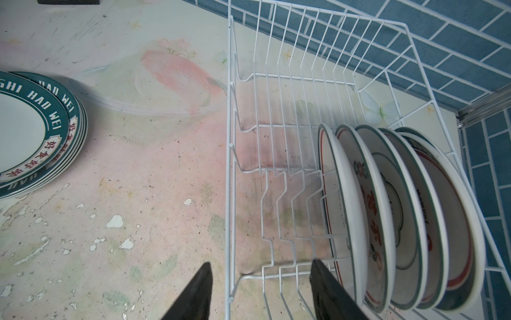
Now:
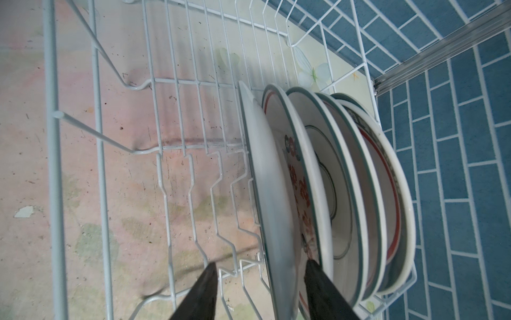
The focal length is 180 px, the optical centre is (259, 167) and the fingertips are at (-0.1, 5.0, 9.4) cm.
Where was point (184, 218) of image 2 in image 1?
[270, 222]
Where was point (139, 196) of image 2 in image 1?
[243, 201]
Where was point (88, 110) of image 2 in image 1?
[220, 145]
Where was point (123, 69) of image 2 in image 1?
[240, 120]
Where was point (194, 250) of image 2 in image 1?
[276, 248]
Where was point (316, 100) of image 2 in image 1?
[378, 132]
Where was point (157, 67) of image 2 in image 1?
[258, 117]
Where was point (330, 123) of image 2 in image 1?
[392, 150]
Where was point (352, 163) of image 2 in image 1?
[411, 181]
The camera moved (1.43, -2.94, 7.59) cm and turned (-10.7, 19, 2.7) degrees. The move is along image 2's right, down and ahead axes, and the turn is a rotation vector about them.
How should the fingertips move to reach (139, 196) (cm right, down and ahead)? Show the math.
Same point in image 1: (243, 201)
Lens distortion: small
Corrected for the turn = (243, 201) rotated by (10.7, -19, -2.7) degrees = (180, 170)
Disparity in x = 180 − 139 = 41 px
Pixels from centre = 180 − 259 = -79 px
Depth = (focal length × move right − pixels from centre × move ahead) ÷ disparity = (180 × 1.43 − (-79) × 7.59) ÷ 41 = (257.4 − (-599.61)) ÷ 41 = 857.01 ÷ 41 = 20.9 cm
Right of the camera ≈ -14.0 cm
Down from the camera ≈ 3.2 cm
From the fingertips = (right, down, depth) − fingertips = (-14.0, 3.2, 20.9) − (-0.1, 5.0, 9.4) = (-13.9, -1.8, 11.5) cm
Would closing now pinch that exact spot? no
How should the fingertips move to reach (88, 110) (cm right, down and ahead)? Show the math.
Same point in image 1: (220, 145)
Lens distortion: small
Corrected for the turn = (220, 145) rotated by (10.7, -19, -2.7) degrees = (144, 107)
Disparity in x = 144 − 88 = 56 px
Pixels from centre = 144 − 259 = -115 px
Depth = (focal length × move right − pixels from centre × move ahead) ÷ disparity = (180 × 1.43 − (-115) × 7.59) ÷ 56 = (257.4 − (-872.85)) ÷ 56 = 1130.25 ÷ 56 = 20.2 cm
Right of the camera ≈ -19.3 cm
Down from the camera ≈ -6.1 cm
From the fingertips = (right, down, depth) − fingertips = (-19.3, -6.1, 20.2) − (-0.1, 5.0, 9.4) = (-19.2, -11.1, 10.8) cm
Would closing now pinch that exact spot? no
